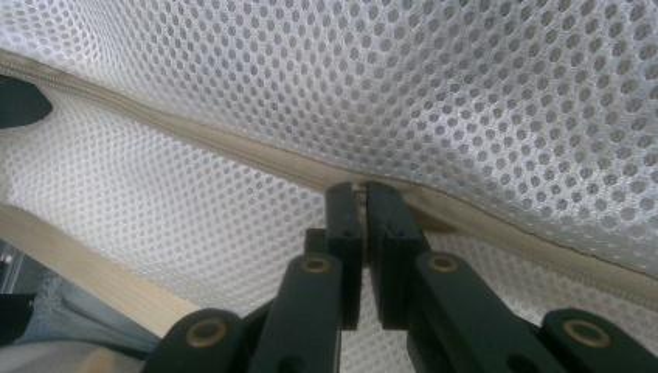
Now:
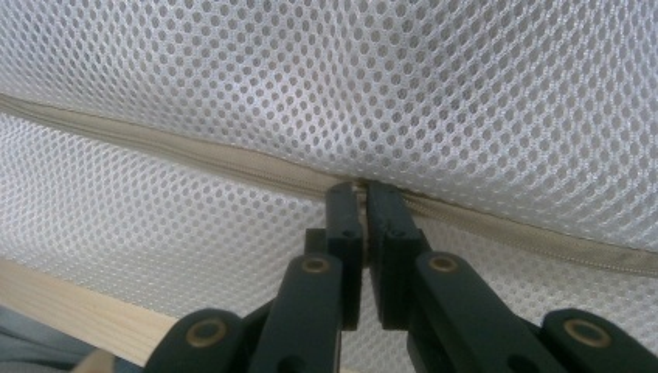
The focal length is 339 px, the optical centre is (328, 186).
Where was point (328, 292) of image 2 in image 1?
on the gripper
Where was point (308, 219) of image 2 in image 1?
hidden
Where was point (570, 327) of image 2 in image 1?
on the gripper
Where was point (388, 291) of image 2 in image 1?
on the gripper
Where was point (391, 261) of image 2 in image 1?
on the gripper
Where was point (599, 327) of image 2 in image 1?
on the gripper
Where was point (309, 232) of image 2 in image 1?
on the gripper
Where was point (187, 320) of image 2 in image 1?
on the gripper
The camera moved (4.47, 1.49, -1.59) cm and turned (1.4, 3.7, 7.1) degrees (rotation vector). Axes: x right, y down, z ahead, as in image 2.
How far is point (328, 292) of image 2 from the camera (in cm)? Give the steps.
Match in image 1: it moves with the camera, so can't triangulate
Depth by eye ≈ 6.2 cm
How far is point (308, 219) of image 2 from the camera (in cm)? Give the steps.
Match in image 1: hidden, so can't triangulate
Depth by eye ≈ 11.1 cm
